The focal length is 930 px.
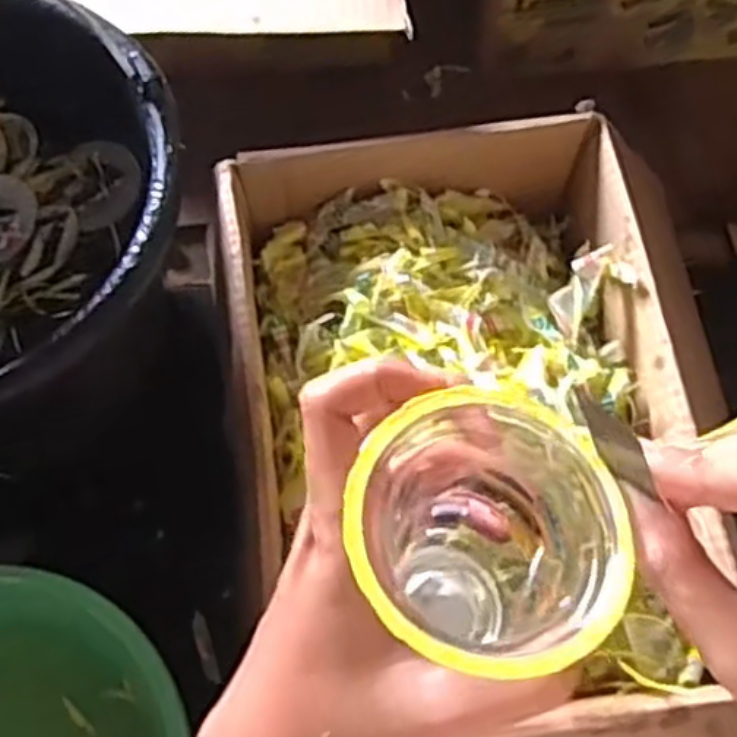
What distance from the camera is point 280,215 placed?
2.008 ft

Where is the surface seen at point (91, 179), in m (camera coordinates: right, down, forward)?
(-0.172, -0.118, 0.549)

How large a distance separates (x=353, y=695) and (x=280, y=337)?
0.347m

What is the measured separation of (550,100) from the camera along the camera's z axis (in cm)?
75.6

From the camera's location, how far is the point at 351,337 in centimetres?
55.1

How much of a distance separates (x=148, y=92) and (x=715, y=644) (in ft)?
1.215

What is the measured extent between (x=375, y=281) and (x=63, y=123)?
0.222 m

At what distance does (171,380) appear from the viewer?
2.111ft

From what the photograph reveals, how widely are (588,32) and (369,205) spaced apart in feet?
0.827

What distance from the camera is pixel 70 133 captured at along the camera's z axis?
0.562 m

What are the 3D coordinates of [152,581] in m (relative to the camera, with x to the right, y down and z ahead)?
(-0.145, 0.137, 0.623)

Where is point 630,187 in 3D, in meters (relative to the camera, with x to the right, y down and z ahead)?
(0.157, -0.113, 0.576)

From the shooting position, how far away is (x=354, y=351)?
21.42 inches

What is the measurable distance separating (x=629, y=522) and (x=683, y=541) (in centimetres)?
1.3

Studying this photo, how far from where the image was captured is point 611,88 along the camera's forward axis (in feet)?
2.464

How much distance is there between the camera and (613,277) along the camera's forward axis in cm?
57.1

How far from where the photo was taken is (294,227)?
0.621 metres

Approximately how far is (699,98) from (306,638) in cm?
61.4
